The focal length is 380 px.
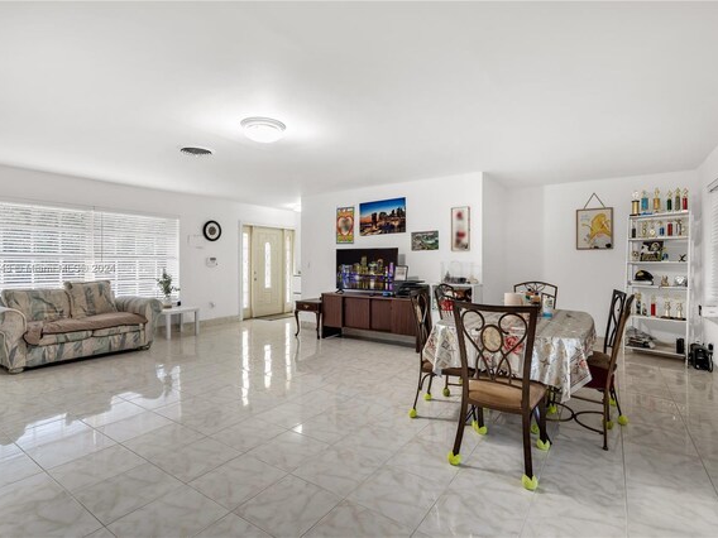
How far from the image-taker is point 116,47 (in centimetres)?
219

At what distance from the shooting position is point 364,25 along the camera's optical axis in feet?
6.56

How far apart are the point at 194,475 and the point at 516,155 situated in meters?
4.32

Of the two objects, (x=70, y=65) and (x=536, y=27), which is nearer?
(x=536, y=27)

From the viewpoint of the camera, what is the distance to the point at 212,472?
2.15 meters

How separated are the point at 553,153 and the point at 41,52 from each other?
4.54 meters

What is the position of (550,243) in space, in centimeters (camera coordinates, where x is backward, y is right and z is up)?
(-598, 301, 41)

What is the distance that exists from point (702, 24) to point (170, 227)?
701 cm

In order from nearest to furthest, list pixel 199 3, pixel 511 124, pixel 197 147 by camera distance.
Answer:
1. pixel 199 3
2. pixel 511 124
3. pixel 197 147

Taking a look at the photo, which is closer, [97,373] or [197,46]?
[197,46]

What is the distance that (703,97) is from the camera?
9.36ft

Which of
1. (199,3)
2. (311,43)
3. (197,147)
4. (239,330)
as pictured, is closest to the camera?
(199,3)

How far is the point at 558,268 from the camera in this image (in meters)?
5.93

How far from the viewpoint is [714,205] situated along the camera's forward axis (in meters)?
4.39

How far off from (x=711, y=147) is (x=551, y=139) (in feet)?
6.07

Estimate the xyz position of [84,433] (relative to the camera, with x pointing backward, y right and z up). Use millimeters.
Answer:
(-2659, -1935, -1160)

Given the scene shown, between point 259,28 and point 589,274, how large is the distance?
5580 mm

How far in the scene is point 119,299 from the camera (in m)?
5.56

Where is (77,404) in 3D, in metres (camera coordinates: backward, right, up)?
(-3.21, -2.39, -1.15)

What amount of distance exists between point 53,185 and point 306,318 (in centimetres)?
438

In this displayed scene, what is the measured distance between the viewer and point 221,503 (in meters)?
1.89

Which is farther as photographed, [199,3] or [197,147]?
[197,147]

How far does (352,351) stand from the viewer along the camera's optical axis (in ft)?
16.8
